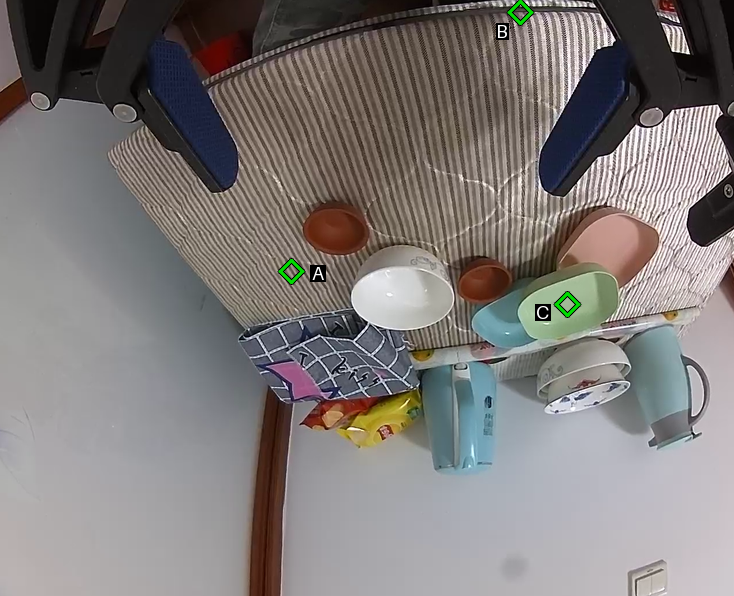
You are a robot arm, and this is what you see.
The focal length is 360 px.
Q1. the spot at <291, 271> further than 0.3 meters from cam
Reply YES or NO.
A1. YES

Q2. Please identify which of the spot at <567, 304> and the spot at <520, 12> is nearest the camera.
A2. The spot at <520, 12> is nearer the lens.

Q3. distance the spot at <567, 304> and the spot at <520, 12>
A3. ~0.381 meters

